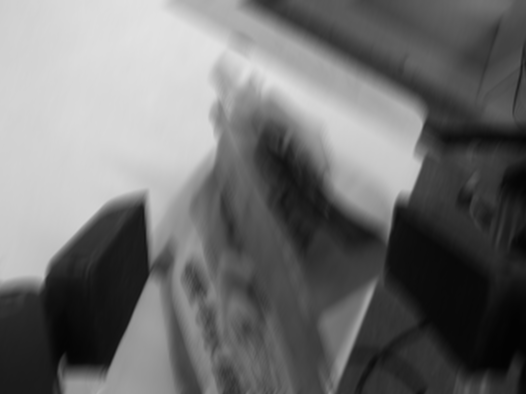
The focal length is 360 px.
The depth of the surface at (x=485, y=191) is 1273 millimeters.
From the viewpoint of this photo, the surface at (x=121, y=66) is 365 millimeters away.
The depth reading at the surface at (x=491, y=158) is 1325 millimeters.
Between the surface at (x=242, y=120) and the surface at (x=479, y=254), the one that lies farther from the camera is the surface at (x=242, y=120).
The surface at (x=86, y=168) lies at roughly 310 millimeters from the camera.
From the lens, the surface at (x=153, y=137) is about 340 millimeters away.
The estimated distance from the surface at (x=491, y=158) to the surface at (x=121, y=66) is 1356 millimeters.
